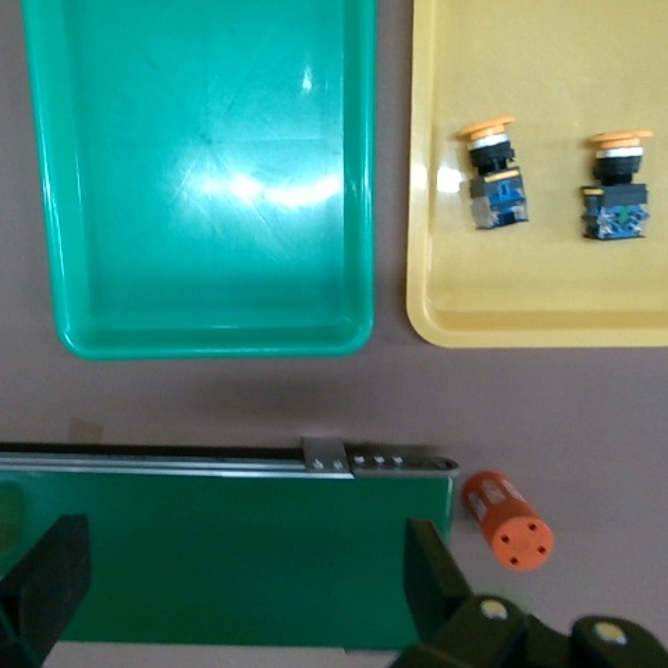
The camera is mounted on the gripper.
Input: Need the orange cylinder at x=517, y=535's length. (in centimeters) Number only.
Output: 8.5
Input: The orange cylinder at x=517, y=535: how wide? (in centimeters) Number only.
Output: 4.3
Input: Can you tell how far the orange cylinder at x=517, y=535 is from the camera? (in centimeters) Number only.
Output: 39.8
